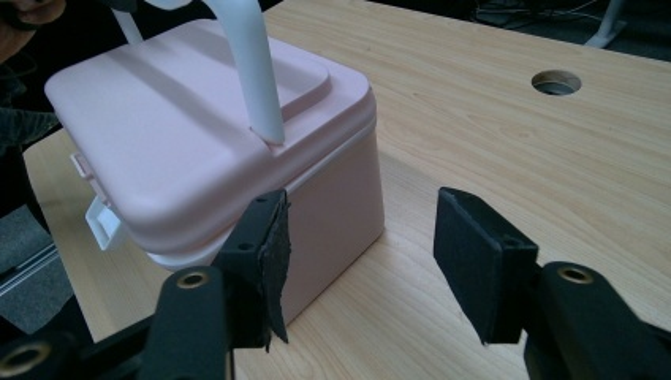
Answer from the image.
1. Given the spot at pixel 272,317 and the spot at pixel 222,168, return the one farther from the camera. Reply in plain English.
I'd go with the spot at pixel 222,168.
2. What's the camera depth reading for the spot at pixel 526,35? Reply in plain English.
Its depth is about 0.459 m.
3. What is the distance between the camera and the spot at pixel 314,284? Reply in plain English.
Estimated at 0.259 m.
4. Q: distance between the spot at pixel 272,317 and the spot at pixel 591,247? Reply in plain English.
Just about 0.281 m.
